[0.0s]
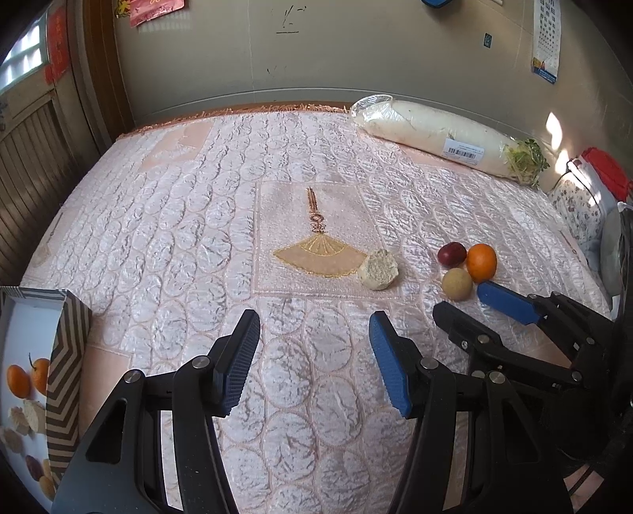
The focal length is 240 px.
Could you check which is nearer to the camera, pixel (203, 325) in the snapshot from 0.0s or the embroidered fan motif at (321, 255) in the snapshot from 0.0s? pixel (203, 325) in the snapshot from 0.0s
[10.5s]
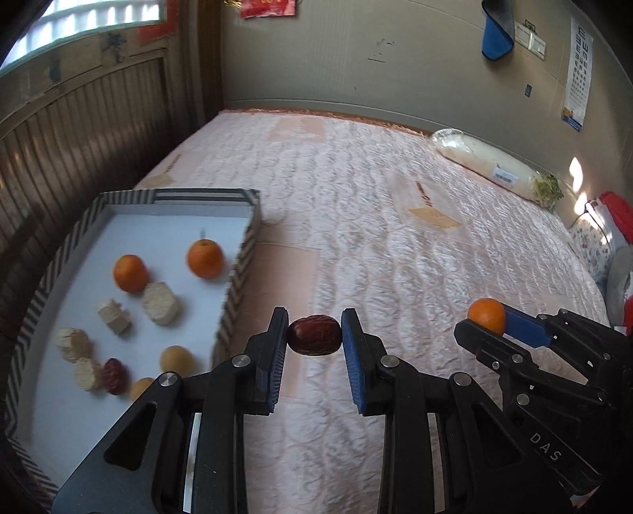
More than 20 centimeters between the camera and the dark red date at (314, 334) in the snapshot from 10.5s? no
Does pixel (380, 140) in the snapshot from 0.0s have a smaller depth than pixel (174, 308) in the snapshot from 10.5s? no
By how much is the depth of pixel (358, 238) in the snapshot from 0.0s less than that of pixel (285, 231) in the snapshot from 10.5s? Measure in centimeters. 4.0
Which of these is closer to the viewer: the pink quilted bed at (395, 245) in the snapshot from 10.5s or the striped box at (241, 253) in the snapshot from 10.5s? striped box
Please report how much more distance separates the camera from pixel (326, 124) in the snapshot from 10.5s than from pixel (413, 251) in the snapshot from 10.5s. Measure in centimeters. 21.5
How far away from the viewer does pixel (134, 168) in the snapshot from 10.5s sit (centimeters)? 39.5
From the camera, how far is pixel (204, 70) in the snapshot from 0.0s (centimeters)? 43.4
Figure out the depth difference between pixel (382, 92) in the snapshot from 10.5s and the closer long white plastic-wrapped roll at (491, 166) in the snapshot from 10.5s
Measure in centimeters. 24.1
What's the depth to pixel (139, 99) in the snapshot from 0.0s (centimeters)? 44.2
